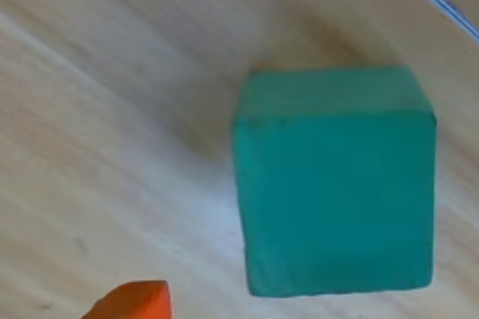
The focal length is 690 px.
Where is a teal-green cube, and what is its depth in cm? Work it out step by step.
Location: (337, 142)
Opposite edges: (237, 186), (433, 176)
Apparent span = sqrt((433 - 237)^2 + (186 - 176)^2) = 196 px
Physical span: about 3.9 cm
Distance from the camera = focal length * physical span / apparent span = 690 * 3.9 / 196 = 13.7 cm
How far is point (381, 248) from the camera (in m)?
0.146
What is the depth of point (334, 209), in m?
0.142
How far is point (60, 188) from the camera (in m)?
0.182
